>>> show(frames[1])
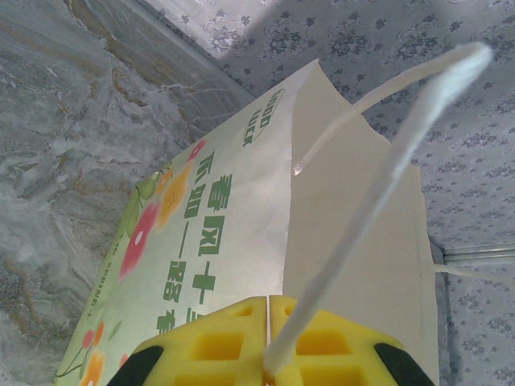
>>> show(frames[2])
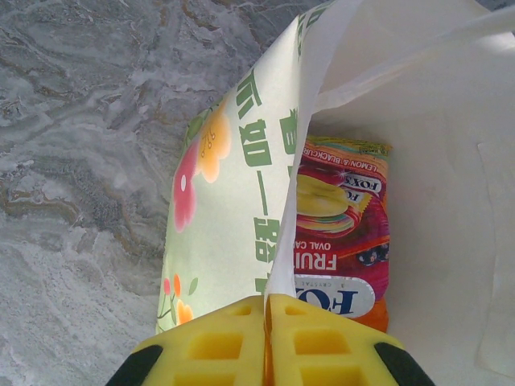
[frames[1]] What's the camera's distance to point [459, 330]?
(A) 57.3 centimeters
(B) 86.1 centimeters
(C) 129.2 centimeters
(B)
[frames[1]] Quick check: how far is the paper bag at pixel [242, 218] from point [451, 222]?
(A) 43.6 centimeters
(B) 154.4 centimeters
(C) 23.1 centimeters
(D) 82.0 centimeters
(D)
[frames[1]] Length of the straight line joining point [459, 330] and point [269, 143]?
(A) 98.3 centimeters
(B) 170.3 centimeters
(A)
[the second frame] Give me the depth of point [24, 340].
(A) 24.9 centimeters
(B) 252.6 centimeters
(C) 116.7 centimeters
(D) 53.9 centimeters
(A)
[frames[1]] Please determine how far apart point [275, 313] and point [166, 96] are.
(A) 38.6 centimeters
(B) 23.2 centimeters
(A)
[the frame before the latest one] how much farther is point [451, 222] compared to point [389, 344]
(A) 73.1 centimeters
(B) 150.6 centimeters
(A)
